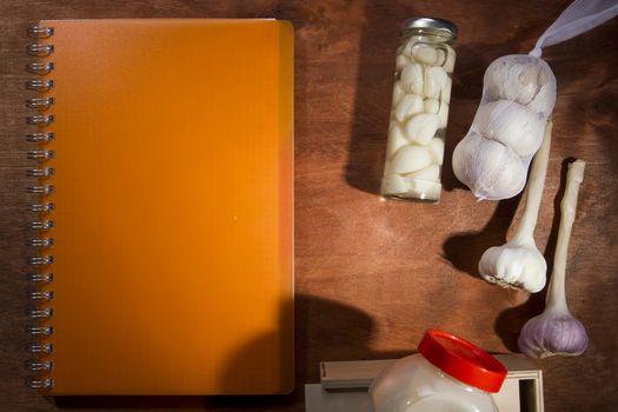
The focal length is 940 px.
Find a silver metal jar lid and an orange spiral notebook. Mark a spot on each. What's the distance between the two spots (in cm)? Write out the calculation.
Silver metal jar lid: pixel (431, 25), depth ≈ 54.3 cm
Orange spiral notebook: pixel (161, 206), depth ≈ 56.8 cm
Difference across the image ≈ 19.2 cm
Depth difference = 56.8 - 54.3 = 2.5 cm
Total distance = √(difference across the image² + depth difference²) = √(19.2² + 2.5²) = 19.4 cm
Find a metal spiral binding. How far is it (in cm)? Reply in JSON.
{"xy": [39, 206], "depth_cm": 57.0}
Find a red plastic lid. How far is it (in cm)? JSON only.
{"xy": [463, 360], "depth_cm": 47.6}
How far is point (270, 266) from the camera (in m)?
0.569
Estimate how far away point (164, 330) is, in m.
0.570
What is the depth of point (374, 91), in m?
0.583
